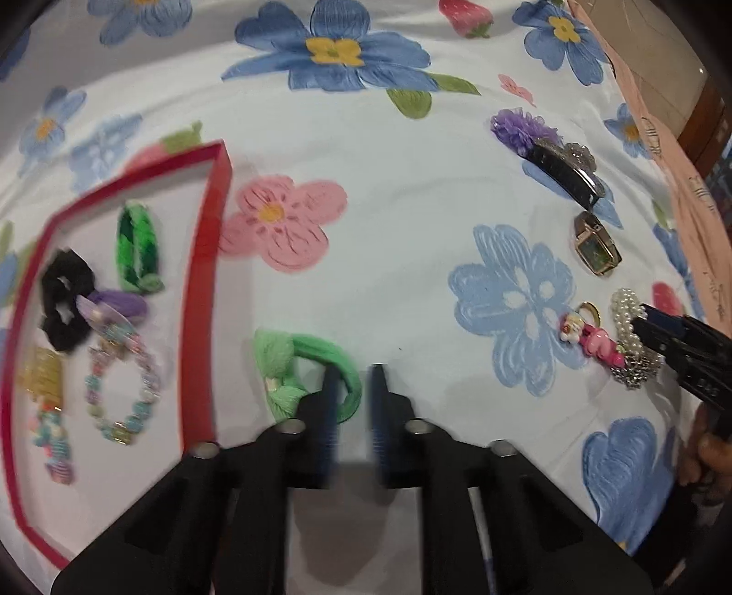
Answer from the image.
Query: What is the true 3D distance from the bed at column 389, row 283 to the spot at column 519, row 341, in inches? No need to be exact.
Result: 3 inches.
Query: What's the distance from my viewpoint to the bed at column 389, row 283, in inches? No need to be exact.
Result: 6 inches.
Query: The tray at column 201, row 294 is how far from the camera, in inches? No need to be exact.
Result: 5 inches.
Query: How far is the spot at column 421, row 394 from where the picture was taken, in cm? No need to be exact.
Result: 12 centimeters.
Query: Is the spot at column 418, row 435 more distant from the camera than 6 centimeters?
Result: Yep.
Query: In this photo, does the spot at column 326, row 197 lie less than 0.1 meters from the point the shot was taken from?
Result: Nope.
